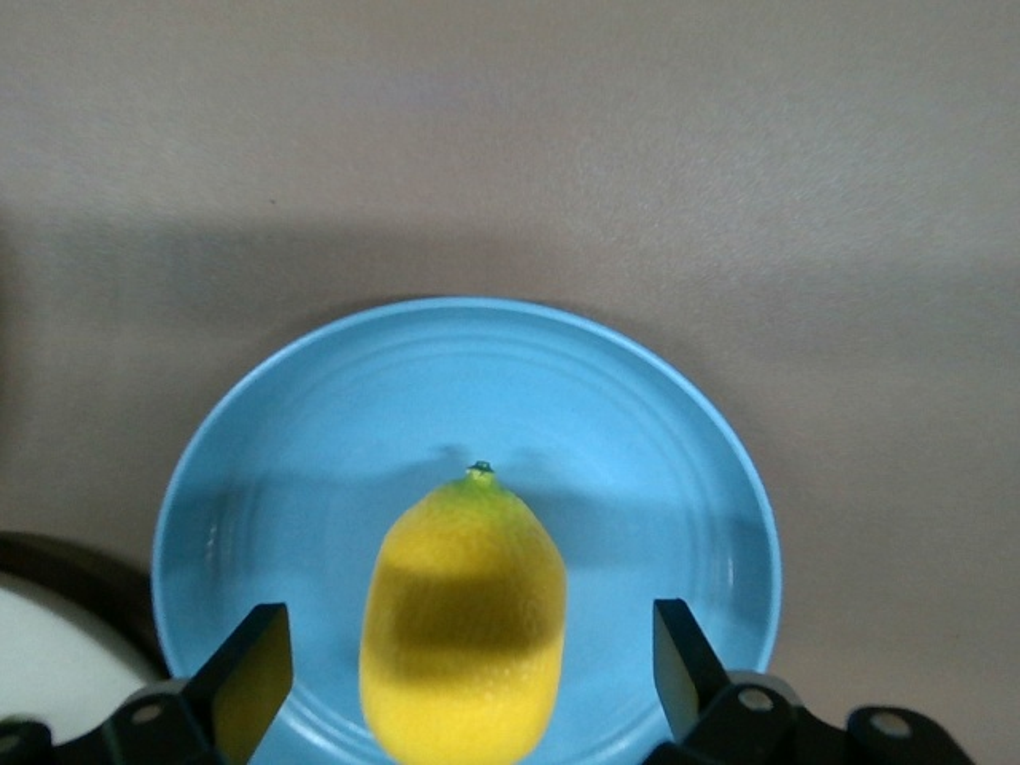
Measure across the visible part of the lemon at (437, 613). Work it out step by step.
True span: about 5.3 cm
Endpoints: (365, 613), (564, 613)
Span in the image = 564 - 365 = 199 px
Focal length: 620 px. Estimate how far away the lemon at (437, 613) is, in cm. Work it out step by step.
Depth = focal length * true span / span in the image = 620 * 5.3 / 199 = 16.5 cm
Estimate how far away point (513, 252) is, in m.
0.192
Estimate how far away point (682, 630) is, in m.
0.131
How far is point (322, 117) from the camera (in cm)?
18.3
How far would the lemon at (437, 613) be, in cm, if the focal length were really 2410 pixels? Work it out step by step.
Depth = focal length * true span / span in the image = 2410 * 5.3 / 199 = 64.2 cm
